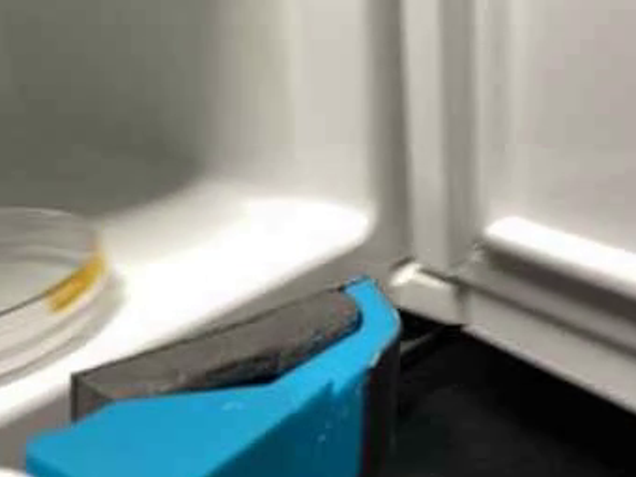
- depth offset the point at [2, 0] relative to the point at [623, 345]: 0.205 metres.
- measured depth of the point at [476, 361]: 0.339 metres.
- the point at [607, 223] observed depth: 0.233 metres.
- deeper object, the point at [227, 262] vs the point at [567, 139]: The point at [227, 262].
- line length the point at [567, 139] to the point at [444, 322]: 0.108 metres.
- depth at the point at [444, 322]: 0.323 metres.
